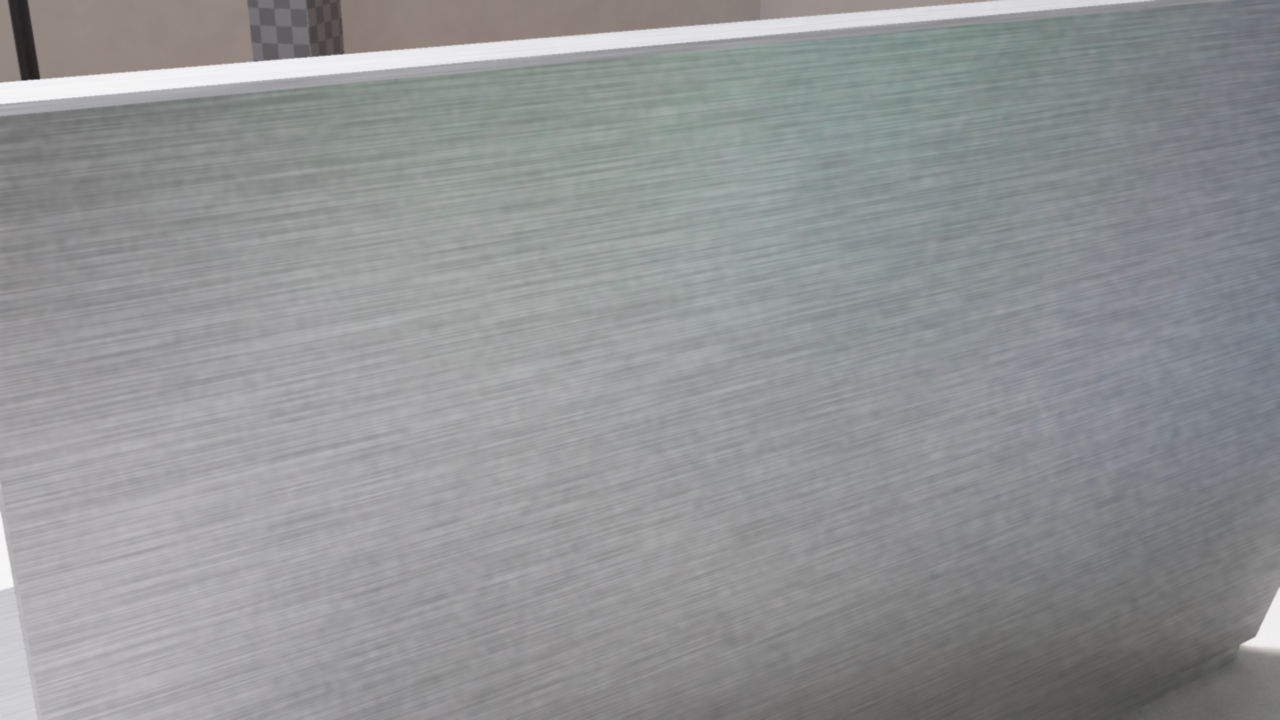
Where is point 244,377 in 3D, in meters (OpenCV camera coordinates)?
(-0.051, 0.002, 0.171)

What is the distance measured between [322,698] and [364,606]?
0.71 inches

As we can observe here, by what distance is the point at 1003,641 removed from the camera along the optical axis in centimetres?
32.4

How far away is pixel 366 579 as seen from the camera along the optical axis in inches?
7.88

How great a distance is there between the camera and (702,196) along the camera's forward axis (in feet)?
0.647

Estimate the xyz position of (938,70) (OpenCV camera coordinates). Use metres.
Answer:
(0.048, -0.046, 0.211)

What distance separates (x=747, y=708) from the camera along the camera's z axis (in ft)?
0.907

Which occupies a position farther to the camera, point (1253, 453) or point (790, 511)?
point (1253, 453)

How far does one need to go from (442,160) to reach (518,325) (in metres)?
0.030

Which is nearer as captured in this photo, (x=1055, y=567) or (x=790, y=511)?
(x=790, y=511)

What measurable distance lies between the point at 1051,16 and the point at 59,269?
6.21 inches

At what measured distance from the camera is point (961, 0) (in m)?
4.194

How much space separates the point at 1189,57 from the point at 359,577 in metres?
0.175

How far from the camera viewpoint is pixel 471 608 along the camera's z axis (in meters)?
0.216

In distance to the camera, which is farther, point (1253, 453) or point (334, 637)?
point (1253, 453)

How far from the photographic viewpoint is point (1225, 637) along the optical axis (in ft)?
1.319

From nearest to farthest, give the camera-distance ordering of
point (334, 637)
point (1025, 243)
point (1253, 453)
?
point (334, 637), point (1025, 243), point (1253, 453)

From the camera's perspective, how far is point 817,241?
216 millimetres

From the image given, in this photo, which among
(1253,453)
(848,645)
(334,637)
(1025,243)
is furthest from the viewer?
(1253,453)

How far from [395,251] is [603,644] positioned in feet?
0.317

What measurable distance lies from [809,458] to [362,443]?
0.091 m

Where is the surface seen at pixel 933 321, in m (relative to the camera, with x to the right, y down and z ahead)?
(0.054, -0.007, 0.243)

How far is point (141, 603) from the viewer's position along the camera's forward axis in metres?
0.180
